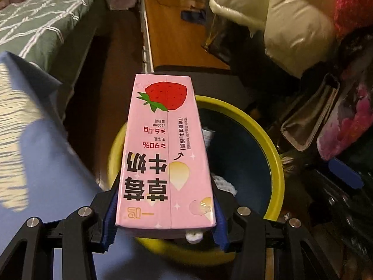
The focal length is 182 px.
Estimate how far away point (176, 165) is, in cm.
9.9
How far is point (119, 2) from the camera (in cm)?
208.7
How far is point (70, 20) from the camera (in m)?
0.777
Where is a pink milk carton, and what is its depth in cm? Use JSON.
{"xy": [164, 156], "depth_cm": 10.2}
